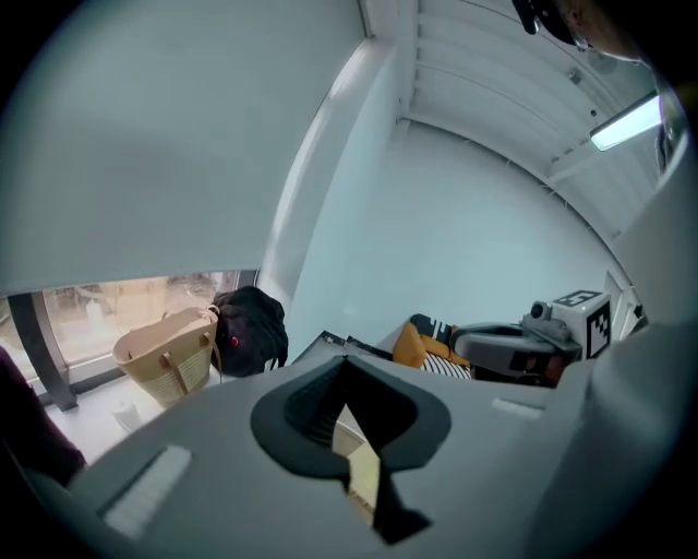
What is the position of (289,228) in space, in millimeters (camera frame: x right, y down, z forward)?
(-287, -242, 756)

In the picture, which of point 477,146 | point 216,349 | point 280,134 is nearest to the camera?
point 216,349

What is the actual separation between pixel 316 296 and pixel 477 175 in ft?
6.87

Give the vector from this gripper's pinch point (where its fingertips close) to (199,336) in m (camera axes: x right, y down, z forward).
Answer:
(-0.467, 0.127, 0.276)

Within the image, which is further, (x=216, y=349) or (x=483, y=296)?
(x=483, y=296)

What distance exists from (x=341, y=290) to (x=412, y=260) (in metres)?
0.83

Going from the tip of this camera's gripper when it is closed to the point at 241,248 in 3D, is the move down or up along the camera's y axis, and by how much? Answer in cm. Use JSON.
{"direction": "up", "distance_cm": 17.9}

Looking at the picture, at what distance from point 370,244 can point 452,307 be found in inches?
44.43

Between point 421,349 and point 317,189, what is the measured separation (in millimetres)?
1247

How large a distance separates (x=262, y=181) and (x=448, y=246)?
67.06 inches

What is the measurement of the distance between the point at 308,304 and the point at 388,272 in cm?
99.0

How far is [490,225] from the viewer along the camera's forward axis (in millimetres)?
1419

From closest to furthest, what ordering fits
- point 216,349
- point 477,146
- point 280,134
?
point 216,349, point 280,134, point 477,146

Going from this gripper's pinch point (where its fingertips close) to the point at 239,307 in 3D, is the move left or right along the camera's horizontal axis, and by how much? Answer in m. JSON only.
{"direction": "left", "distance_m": 0.400}

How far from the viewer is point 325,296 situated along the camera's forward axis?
133.5 cm

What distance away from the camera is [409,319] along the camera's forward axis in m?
1.71

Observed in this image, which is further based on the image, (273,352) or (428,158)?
(428,158)

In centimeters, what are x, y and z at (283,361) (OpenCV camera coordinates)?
(-30.6, 39.2, 69.2)

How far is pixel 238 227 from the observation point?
0.56 meters

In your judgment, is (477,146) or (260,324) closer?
(260,324)

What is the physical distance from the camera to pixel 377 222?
1.65 m

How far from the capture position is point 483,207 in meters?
1.41

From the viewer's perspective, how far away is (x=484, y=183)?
4.476 ft

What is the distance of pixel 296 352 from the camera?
1.12 metres

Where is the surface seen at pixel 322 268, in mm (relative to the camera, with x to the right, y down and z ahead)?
(-166, -65, 1027)

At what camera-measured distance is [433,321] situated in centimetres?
159.5

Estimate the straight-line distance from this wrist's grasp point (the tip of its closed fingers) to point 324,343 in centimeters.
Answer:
177.6
